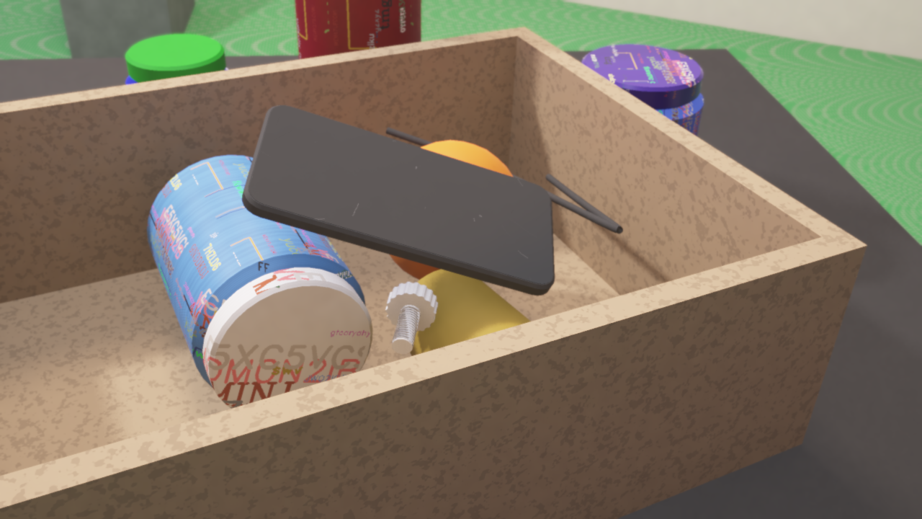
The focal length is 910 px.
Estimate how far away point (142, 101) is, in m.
0.51
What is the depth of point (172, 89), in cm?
51.7
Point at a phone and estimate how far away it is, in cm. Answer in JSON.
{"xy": [401, 200], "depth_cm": 43.1}
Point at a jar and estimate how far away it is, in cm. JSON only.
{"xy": [253, 289], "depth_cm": 41.5}
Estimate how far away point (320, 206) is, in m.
0.41
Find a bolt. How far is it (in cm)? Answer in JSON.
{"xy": [410, 313], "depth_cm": 42.5}
